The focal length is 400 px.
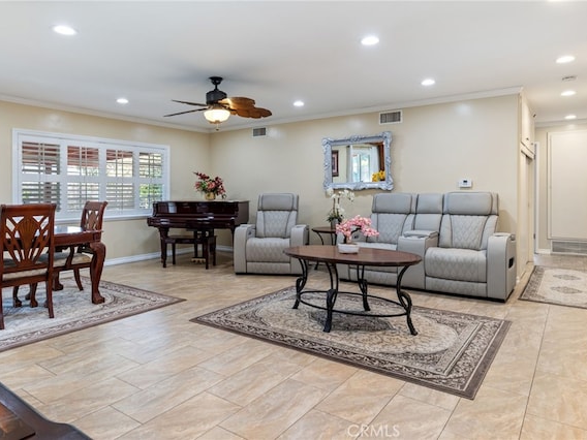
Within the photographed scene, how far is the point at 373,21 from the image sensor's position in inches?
118

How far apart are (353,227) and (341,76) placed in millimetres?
1766

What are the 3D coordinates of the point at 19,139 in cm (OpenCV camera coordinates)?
(-368, -107, 520)

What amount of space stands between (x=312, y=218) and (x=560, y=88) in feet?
12.2

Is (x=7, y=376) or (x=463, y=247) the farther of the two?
(x=463, y=247)

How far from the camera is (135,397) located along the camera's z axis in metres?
2.16

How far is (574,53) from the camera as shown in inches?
147

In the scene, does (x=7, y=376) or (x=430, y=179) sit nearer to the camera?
(x=7, y=376)

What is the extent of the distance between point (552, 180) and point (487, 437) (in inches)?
268

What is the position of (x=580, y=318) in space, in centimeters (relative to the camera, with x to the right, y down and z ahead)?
(255, 88, 363)

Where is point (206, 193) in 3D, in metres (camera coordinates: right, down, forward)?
(-1.48, -0.45, 6.68)

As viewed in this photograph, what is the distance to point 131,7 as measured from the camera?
2717 mm

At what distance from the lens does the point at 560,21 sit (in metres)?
3.04

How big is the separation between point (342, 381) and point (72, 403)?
150 centimetres

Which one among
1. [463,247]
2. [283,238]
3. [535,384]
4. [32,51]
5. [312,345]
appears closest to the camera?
[535,384]

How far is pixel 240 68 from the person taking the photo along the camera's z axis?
405 cm

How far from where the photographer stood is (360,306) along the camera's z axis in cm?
396

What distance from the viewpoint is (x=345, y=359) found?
269 cm

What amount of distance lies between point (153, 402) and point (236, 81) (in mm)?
3488

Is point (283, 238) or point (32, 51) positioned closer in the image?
point (32, 51)

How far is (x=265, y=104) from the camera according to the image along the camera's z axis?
575cm

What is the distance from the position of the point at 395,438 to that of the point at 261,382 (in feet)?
2.75

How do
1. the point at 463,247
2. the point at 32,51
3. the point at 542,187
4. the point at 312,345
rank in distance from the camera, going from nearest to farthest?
the point at 312,345 → the point at 32,51 → the point at 463,247 → the point at 542,187
